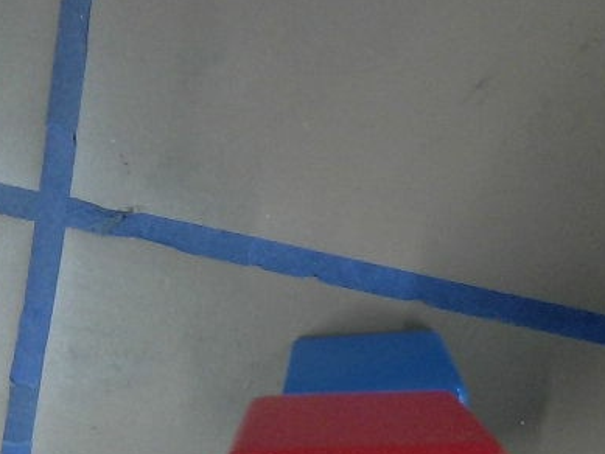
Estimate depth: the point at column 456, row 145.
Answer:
I'd estimate 22.5 cm.
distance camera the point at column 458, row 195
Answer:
About 22.7 cm.
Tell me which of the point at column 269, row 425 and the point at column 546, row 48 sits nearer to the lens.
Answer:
The point at column 269, row 425, by the look of it.
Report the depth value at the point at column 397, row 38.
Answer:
22.1 cm.
